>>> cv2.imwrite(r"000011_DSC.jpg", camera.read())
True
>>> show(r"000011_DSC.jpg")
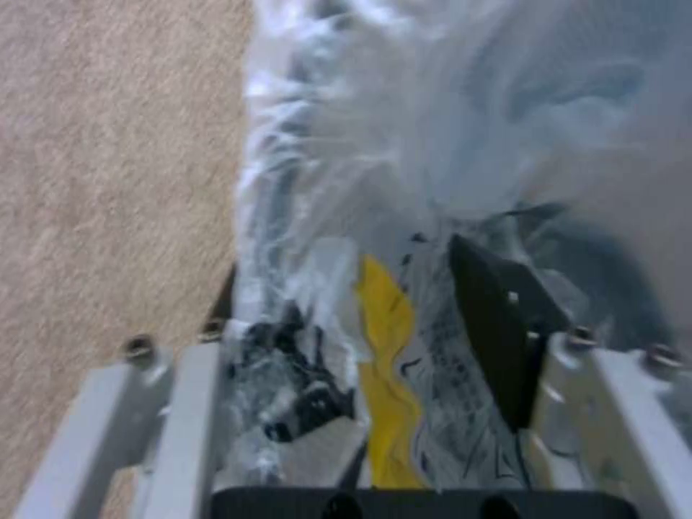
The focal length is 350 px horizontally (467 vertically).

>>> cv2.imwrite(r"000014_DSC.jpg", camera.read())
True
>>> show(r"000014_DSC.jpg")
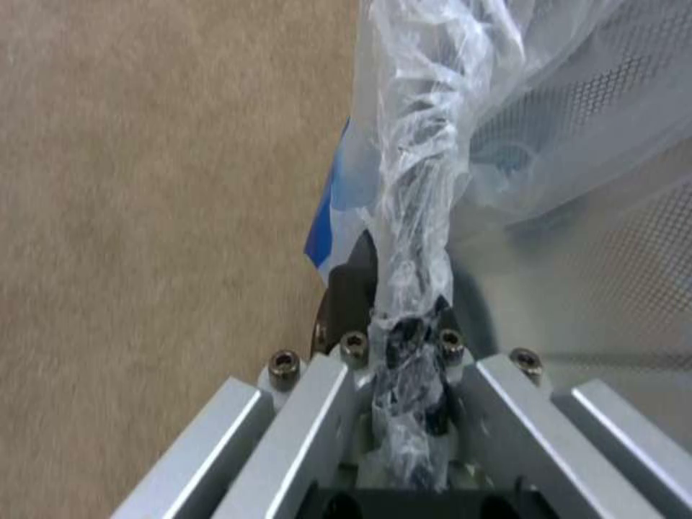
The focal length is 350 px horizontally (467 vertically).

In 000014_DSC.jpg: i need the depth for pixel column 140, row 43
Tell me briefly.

I'd say 46.3 cm.

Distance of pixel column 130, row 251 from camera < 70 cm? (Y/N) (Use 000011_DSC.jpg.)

Y

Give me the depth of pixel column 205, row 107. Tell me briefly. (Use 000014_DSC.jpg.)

Close to 47.2 cm.

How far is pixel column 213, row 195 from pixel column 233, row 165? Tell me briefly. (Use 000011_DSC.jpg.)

approx 2.9 cm

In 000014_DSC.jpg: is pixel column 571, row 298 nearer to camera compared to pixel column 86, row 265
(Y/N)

Y

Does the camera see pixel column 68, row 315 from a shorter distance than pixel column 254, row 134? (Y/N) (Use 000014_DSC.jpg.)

Y

